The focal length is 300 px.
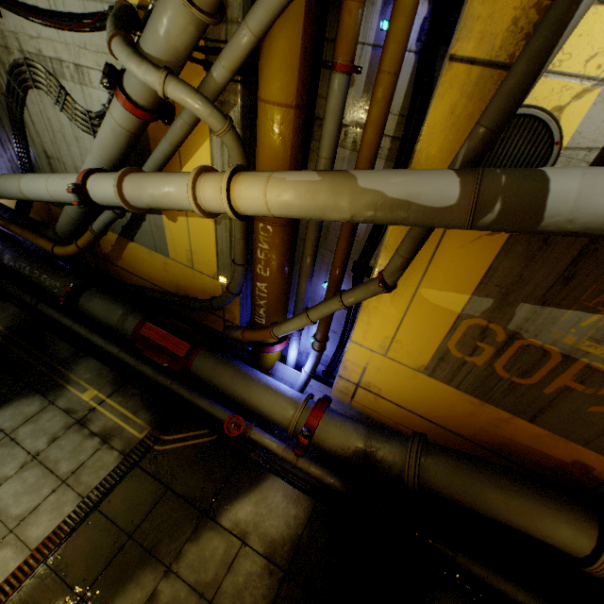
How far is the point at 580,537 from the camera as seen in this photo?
3865 mm

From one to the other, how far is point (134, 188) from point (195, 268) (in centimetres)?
243

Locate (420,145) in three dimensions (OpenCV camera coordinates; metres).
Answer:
(1.33, -1.76, 3.40)

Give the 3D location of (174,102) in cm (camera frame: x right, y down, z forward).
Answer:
(-193, -301, 455)

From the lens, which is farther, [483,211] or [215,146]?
[215,146]

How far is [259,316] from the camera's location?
19.4 ft

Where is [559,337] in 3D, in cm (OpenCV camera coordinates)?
(324, 45, 381)

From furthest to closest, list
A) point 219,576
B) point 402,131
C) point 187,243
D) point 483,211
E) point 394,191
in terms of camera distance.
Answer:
point 187,243
point 219,576
point 402,131
point 394,191
point 483,211

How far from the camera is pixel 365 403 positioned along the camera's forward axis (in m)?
6.24

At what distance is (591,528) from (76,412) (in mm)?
8297

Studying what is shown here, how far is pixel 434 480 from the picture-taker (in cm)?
455

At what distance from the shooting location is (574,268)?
335 centimetres

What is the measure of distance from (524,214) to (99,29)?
611 centimetres

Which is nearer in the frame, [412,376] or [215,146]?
[215,146]

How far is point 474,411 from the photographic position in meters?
5.05

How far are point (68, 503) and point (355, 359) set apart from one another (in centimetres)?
519

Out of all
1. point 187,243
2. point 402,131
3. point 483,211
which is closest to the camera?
point 483,211

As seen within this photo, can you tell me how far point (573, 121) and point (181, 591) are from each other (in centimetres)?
713

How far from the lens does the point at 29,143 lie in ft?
22.3

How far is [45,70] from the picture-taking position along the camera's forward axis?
5.34m

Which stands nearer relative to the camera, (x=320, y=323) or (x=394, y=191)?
(x=394, y=191)

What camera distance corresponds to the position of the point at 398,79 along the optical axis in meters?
3.54

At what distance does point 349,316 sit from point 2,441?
650cm
